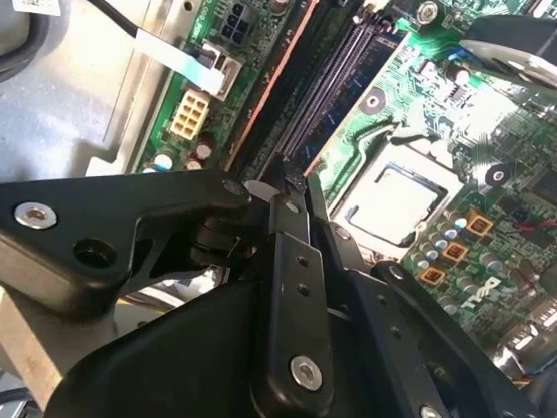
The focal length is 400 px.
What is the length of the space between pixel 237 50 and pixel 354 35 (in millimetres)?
46

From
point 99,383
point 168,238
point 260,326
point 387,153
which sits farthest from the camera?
point 387,153

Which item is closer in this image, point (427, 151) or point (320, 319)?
point (320, 319)

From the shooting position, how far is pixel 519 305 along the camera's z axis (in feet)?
0.77

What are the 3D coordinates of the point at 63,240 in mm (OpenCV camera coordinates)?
(-37, 5, 68)

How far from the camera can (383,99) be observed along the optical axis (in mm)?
172

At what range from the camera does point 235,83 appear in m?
0.16

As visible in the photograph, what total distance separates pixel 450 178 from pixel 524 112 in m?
0.04

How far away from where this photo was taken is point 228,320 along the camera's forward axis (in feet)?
0.25

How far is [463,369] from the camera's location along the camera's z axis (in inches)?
3.49

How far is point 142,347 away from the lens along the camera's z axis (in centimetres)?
6.2

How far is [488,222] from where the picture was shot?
0.647 ft

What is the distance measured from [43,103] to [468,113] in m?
0.20

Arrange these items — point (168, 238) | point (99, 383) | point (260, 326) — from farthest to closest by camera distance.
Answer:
point (168, 238)
point (260, 326)
point (99, 383)

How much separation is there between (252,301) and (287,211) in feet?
0.14

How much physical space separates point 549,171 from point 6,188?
217mm

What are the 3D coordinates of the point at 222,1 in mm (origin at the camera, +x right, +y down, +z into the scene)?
(-22, -80, 152)

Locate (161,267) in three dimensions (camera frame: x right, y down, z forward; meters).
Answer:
(-0.030, 0.015, 0.101)

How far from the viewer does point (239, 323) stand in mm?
76

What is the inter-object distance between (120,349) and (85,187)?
1.50 inches

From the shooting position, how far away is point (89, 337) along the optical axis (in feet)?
0.22

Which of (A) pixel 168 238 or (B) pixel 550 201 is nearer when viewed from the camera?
(A) pixel 168 238

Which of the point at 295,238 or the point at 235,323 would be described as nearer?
the point at 235,323
